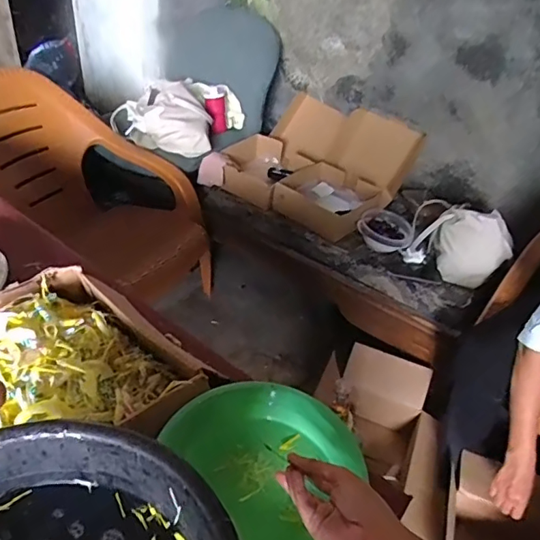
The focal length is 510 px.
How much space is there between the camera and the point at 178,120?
1584mm

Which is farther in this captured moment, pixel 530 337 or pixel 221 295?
pixel 221 295

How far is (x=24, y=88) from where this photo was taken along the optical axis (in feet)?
4.89

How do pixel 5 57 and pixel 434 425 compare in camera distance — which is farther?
pixel 5 57

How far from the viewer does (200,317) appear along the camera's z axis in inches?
69.74

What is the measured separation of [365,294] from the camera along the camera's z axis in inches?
58.40

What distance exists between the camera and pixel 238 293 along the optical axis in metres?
1.79

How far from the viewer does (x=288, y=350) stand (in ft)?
5.63

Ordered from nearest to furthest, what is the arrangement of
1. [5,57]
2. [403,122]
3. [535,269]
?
[535,269], [403,122], [5,57]

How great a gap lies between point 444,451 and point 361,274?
0.52 meters

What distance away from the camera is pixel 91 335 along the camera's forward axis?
65.0 cm

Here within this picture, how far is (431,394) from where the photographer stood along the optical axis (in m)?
1.38

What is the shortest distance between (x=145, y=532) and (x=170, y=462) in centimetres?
6.8

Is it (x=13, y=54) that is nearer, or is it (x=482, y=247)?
(x=482, y=247)

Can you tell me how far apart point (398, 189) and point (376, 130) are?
0.744 ft

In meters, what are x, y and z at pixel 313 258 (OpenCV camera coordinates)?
(0.136, -0.035, 1.571)

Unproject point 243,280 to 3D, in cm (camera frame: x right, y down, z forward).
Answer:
(-9.6, 3.7, 179.7)

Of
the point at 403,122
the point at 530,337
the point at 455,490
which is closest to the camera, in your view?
the point at 530,337

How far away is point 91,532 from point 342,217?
1.24 metres

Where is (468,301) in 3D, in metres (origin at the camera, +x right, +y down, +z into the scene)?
(0.537, 0.086, 1.370)

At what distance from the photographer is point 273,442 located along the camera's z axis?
0.64m

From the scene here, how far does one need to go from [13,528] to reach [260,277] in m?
1.37

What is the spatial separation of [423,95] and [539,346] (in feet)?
3.13
